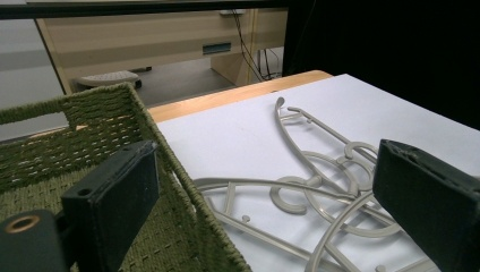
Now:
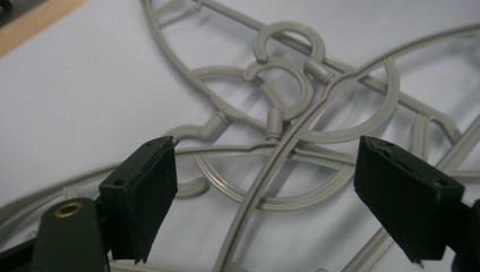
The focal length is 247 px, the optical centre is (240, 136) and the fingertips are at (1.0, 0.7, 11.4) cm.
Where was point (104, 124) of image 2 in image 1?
[246, 162]
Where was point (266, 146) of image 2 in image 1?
[348, 199]
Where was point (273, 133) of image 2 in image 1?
[352, 193]
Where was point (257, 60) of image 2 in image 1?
[345, 156]
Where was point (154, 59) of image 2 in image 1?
[277, 139]
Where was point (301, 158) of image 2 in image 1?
[370, 212]
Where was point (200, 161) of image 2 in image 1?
[308, 194]
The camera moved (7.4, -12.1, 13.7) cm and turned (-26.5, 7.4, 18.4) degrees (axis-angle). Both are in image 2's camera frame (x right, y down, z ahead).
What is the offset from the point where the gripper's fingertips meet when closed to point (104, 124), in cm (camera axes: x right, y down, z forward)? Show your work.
Same point in image 1: (246, 162)
Lens distortion: small
With the camera's turn undone = (246, 162) rotated by (26.5, -7.4, -18.4) degrees = (202, 47)
Shift in x = 202 - 104 = 98 px
Pixels from centre = 202 - 240 = -38 px
Depth = (focal length · move right - pixels from centre · move ahead) / shift = (247 · 7.4 - (-38) · 13.7) / 98 = (1827.8 - (-520.6)) / 98 = 2348.4 / 98 = 24.0 cm
Right of the camera = (x - centre x) · depth / focal length = (104 - 240) · 24.0 / 247 = -13.2 cm
Down from the camera = (y - centre y) · depth / focal length = (124 - 136) · 24.0 / 247 = -1.2 cm
Offset = (right, down, depth) - fingertips = (-13.2, -1.2, 24.0) - (1.0, 0.7, 11.4) = (-14.2, -1.9, 12.6) cm
Would closing now pinch that exact spot? no
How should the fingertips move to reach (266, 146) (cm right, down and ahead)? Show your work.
Same point in image 1: (348, 199)
Lens distortion: small
With the camera's turn undone = (348, 199) rotated by (26.5, -7.4, -18.4) degrees = (309, 53)
Shift in y = 53 - 146 = -93 px
Pixels from centre = 53 - 136 = -83 px
Depth = (focal length · move down - pixels from centre · move ahead) / shift = (247 · (-12.1) - (-83) · 13.7) / (-93) = (-2988.7 - (-1137.1)) / (-93) = -1851.6 / (-93) = 19.9 cm
Right of the camera = (x - centre x) · depth / focal length = (266 - 240) · 19.9 / 247 = 2.1 cm
Down from the camera = (y - centre y) · depth / focal length = (146 - 136) · 19.9 / 247 = 0.8 cm
Offset = (right, down, depth) - fingertips = (2.1, 0.8, 19.9) - (1.0, 0.7, 11.4) = (1.1, 0.1, 8.5) cm
Would closing now pinch that exact spot? no
